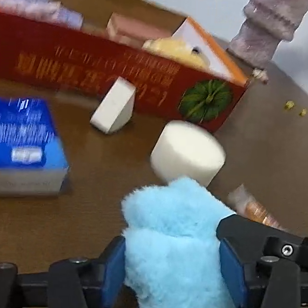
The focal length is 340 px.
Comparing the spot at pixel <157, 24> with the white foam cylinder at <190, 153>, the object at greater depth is the spot at pixel <157, 24>.
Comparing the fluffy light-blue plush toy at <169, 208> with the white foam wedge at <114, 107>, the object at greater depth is the white foam wedge.
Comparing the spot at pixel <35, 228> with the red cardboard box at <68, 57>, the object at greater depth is the red cardboard box at <68, 57>.
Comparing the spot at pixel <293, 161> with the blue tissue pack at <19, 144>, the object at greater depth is the spot at pixel <293, 161>.
